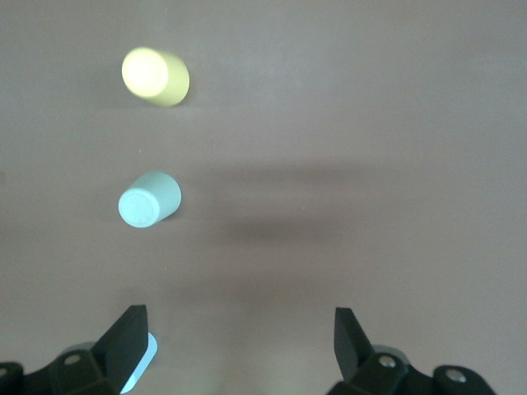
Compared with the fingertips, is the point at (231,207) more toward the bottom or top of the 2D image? Top
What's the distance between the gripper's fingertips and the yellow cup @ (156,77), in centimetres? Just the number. 31.9
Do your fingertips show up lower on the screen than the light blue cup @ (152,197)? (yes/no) Yes
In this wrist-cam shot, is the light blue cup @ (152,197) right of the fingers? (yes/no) No
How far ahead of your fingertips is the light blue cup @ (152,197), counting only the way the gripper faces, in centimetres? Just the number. 25.6
